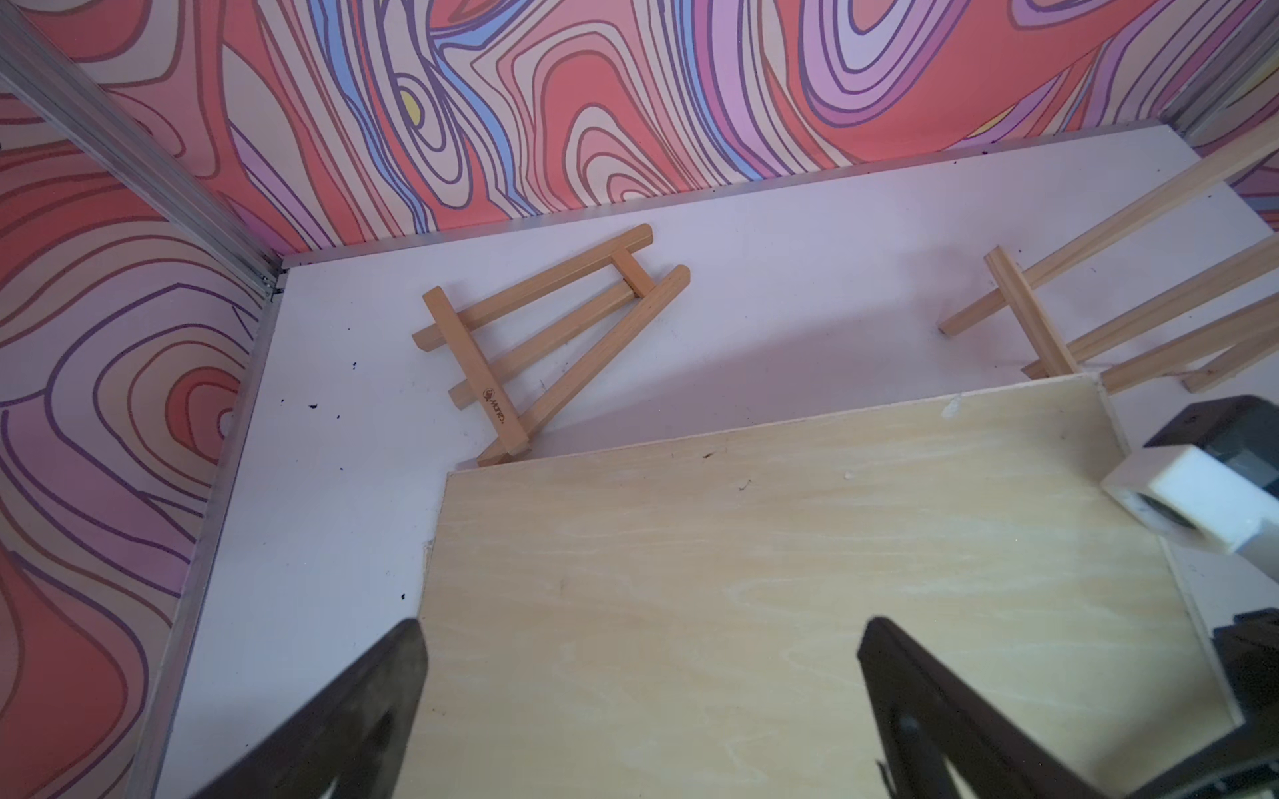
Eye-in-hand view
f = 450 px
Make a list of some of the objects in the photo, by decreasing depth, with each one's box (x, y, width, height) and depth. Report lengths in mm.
light wooden board: [412, 224, 241, 127], 486 mm
light wooden board: [612, 248, 43, 50], 467 mm
light wooden board: [449, 282, 186, 127], 460 mm
light wooden board: [477, 264, 214, 202], 434 mm
small wooden easel: [413, 224, 278, 242], 409 mm
light wooden board: [424, 287, 106, 168], 385 mm
light wooden board: [985, 246, 97, 130], 354 mm
light wooden board: [397, 376, 833, 422], 275 mm

